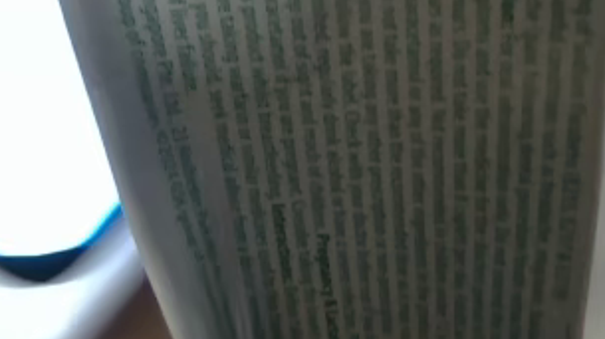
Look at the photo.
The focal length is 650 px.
The tube near (356, 183) has a depth from the camera of 59mm.
The spot at (568, 238) has a depth from the camera of 58mm.
The spot at (183, 256) has a depth from the camera of 63mm.
The spot at (415, 332) has a depth from the camera of 63mm.
The spot at (314, 44) has a depth from the camera of 55mm.
The spot at (256, 318) has a depth from the camera of 65mm.
The depth of the spot at (469, 209) is 58mm.
